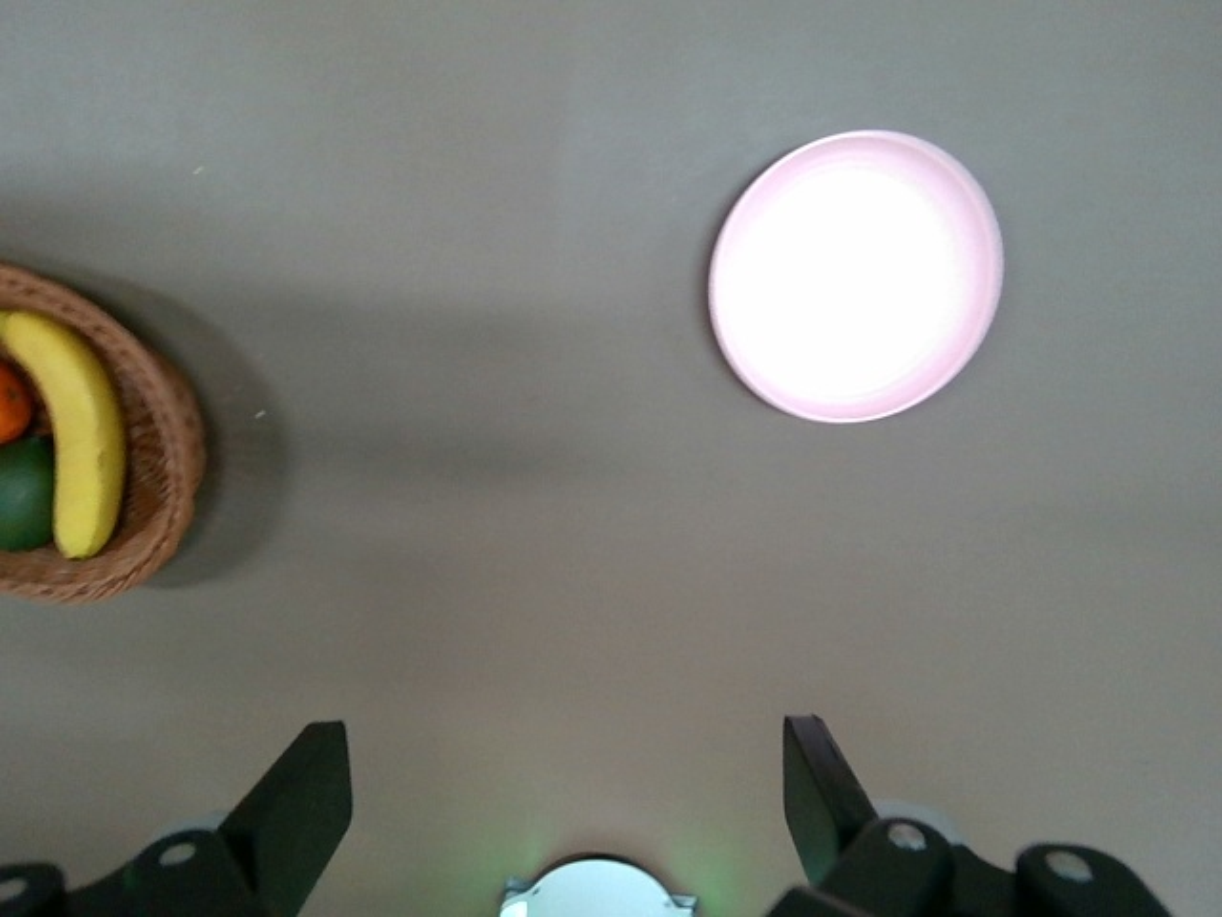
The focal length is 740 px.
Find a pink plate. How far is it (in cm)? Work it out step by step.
Position in the image: (858, 274)
Edge pixels: (747, 386), (964, 168)
Apparent size = sqrt((964 - 747)^2 + (386 - 168)^2) = 308 px
True size: about 20.3 cm
Depth = focal length * true size / apparent size = 740 * 20.3 / 308 = 48.8 cm
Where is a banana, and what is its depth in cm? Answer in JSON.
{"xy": [75, 430], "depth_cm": 52.7}
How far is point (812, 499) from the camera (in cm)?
58.2
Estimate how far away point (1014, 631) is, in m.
0.611
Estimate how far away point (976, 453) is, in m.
0.568
